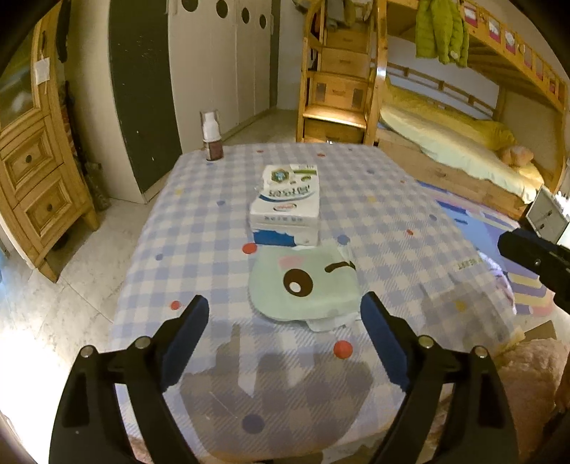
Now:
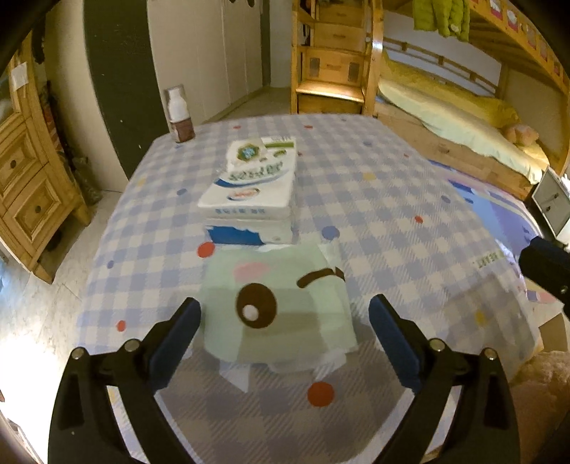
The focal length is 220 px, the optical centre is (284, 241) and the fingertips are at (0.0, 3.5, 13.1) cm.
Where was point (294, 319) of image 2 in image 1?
[325, 291]
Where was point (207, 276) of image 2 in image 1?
[256, 265]
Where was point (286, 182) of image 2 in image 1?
[315, 200]
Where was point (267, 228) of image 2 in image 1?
[301, 233]
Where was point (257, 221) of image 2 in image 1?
[294, 227]
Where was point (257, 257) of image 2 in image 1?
[293, 252]
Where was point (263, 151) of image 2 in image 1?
[292, 176]
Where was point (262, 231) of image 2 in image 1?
[297, 235]
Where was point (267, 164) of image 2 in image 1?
[297, 186]
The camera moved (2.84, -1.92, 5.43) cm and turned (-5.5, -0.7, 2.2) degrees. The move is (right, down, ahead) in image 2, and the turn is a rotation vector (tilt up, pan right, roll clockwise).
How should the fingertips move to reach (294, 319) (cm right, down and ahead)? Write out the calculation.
Match in image 1: (325, 291)
Lens distortion: small
Without the rotation = (325, 291) rotated by (5.5, 0.7, -2.2) degrees = (329, 268)
Disparity in y = 268 − 319 = -51 px
Pixels from centre = 268 − 241 = 27 px
Depth = (focal length × move down − pixels from centre × move ahead) / disparity = (220 × (-1.92) − 27 × 5.43) / (-51) = (-422.4 − 146.61) / (-51) = -569.01 / (-51) = 11.2 cm
Right of the camera ≈ 0.5 cm
Down from the camera ≈ 4.2 cm
Offset = (right, down, depth) − fingertips = (0.5, 4.2, 11.2) − (0.0, 3.5, 13.1) = (0.5, 0.7, -1.9) cm
Would the fingertips close on that exact spot? yes
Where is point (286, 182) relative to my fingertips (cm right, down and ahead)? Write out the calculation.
Match in image 1: (315, 200)
Lens distortion: small
Without the rotation = (315, 200) rotated by (5.5, 0.7, -2.2) degrees = (316, 176)
Disparity in x = 316 − 286 = 30 px
Pixels from centre = 316 − 284 = 32 px
Depth = (focal length × move right − pixels from centre × move ahead) / disparity = (220 × 2.84 − 32 × 5.43) / 30 = (624.8 − 173.76) / 30 = 451.04 / 30 = 15.0 cm
Right of the camera = (x − centre x) × depth / focal length = (286 − 284) × 15.0 / 220 = 0.1 cm
Down from the camera = (y − centre y) × depth / focal length = (182 − 241) × 15.0 / 220 = -4.0 cm
Offset = (right, down, depth) − fingertips = (0.1, -4.0, 15.0) − (0.0, 3.5, 13.1) = (0.1, -7.5, 1.9) cm
Would the fingertips close on that exact spot? no
